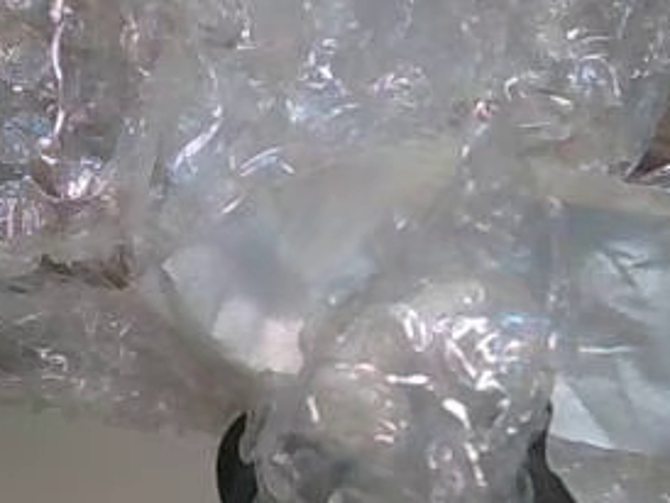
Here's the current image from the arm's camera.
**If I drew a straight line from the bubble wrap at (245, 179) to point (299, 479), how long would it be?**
About 2.9 cm

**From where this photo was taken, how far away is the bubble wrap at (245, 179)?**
About 8.5 cm

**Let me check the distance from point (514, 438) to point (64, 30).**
About 6.1 cm

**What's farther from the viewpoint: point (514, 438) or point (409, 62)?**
Point (409, 62)

